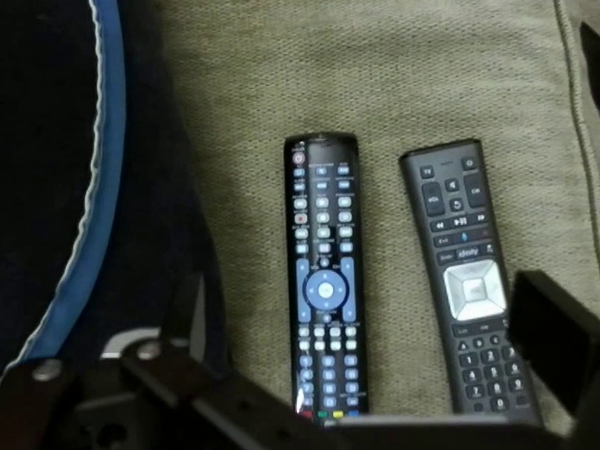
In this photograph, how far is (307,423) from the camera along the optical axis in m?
0.089

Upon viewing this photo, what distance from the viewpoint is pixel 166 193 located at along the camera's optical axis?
287 millimetres

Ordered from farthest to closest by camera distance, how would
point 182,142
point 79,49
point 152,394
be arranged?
1. point 182,142
2. point 79,49
3. point 152,394

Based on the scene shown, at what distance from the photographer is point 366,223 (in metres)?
0.388

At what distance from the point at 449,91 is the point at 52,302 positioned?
29.3 centimetres

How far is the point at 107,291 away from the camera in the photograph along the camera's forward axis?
0.247 m

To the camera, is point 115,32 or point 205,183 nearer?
point 115,32

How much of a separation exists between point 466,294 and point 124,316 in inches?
8.36

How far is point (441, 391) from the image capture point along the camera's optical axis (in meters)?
0.386

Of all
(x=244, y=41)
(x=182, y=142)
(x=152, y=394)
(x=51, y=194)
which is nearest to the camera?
(x=152, y=394)

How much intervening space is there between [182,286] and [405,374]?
0.890ft

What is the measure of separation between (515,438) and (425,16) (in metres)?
0.362

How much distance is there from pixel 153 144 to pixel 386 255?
0.178m

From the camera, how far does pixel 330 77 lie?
1.308 ft

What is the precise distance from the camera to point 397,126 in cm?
39.6

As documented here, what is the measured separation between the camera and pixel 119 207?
0.254 metres

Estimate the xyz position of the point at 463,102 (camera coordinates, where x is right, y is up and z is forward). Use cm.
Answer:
(11.0, 8.3, 39.7)

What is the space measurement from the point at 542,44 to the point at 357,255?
0.199m

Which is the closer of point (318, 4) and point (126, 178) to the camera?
point (126, 178)

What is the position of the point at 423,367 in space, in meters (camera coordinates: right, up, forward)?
(0.080, -0.093, 0.385)

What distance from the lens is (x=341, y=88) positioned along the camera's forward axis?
0.398 m

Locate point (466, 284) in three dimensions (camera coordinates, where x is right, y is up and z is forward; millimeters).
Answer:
(102, -37, 366)

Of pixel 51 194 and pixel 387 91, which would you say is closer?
pixel 51 194
